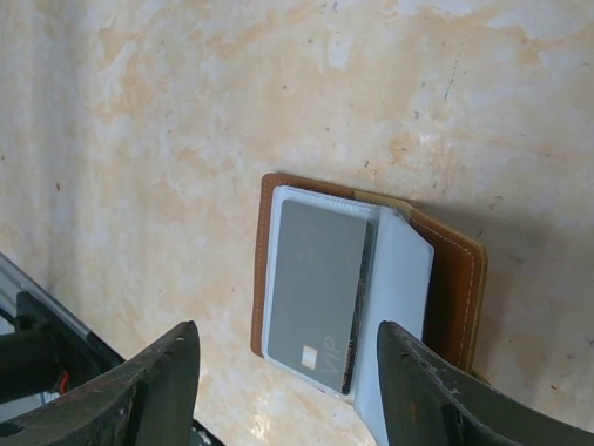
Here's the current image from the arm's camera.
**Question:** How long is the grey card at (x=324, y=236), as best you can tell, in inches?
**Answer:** 3.3 in

